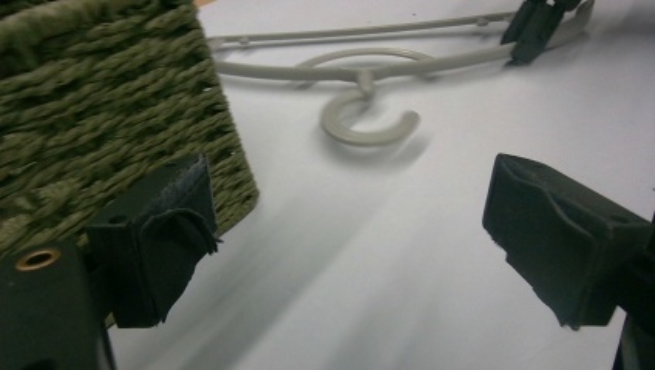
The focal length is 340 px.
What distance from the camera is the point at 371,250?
0.171m

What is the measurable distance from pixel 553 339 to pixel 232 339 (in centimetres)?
13.3

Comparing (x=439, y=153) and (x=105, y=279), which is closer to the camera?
(x=105, y=279)

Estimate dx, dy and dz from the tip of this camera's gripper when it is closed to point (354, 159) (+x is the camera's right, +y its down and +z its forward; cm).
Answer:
(0.8, -1.9, 10.7)

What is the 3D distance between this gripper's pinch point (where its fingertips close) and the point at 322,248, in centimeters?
7.0

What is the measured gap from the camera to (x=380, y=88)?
27.7 cm

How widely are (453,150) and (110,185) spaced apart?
0.189 metres

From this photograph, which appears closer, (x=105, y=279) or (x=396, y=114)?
(x=105, y=279)

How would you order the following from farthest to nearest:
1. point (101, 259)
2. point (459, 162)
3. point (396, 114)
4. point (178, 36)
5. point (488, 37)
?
1. point (488, 37)
2. point (396, 114)
3. point (459, 162)
4. point (178, 36)
5. point (101, 259)

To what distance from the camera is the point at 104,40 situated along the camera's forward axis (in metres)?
0.103

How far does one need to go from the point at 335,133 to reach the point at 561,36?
0.787 feet

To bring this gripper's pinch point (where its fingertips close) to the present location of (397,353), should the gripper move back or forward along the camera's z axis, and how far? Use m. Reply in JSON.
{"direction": "forward", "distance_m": 0.024}

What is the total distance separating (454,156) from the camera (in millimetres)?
214

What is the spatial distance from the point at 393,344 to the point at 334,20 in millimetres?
356

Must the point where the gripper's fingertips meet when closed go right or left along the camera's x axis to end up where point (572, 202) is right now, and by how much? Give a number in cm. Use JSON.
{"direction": "right", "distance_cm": 4.1}

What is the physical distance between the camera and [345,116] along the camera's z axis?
9.96 inches

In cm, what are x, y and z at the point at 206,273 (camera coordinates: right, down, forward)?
(-6.1, 4.4, 16.8)

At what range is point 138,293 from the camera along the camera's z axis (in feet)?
0.227

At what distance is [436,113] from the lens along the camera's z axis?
247 millimetres

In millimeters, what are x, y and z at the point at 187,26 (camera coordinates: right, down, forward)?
(-50, -57, 120)

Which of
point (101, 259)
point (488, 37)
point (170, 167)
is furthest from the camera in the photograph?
point (488, 37)

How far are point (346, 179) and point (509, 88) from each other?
160 mm

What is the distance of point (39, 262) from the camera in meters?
0.064

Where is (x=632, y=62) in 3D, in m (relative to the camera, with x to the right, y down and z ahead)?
(0.254, -0.103, 0.278)

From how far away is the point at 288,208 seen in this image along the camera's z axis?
19.4 centimetres

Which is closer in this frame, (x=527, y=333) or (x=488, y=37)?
(x=527, y=333)

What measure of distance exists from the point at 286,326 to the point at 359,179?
0.314 ft
